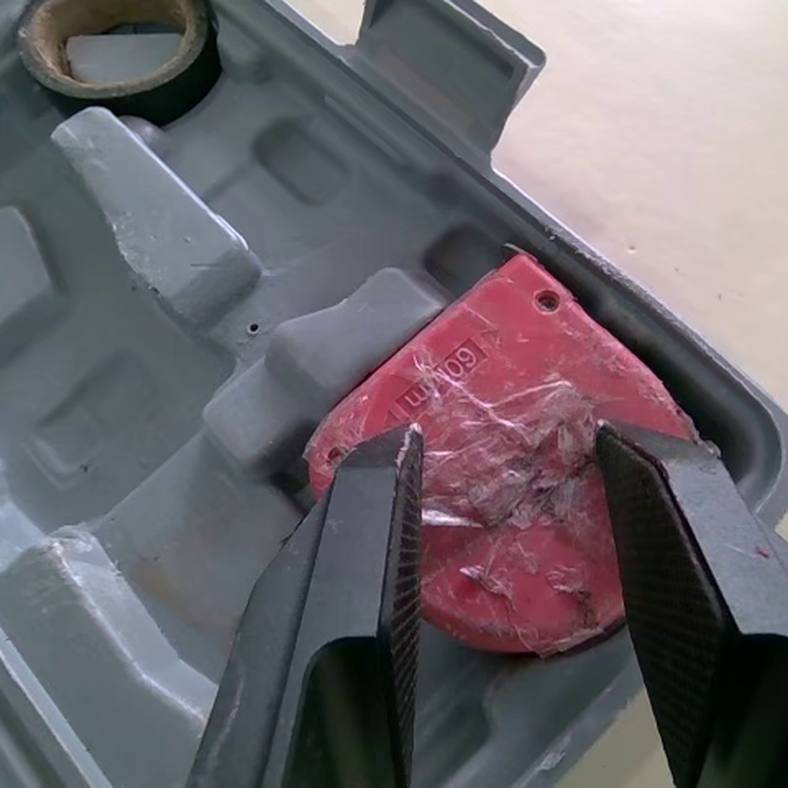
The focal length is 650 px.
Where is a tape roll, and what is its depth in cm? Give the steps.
Location: (107, 43)
Edges: (23, 62), (219, 62)
Size in pixels = 219 - 23 = 196 px
True size ≈ 4.2 cm
Distance = focal length × true size / size in pixels = 650 × 4.2 / 196 = 13.9 cm
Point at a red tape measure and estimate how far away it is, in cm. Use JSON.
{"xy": [519, 360], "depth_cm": 10.9}
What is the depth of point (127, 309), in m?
0.133
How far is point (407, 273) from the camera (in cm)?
12.1
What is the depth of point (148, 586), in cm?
11.5
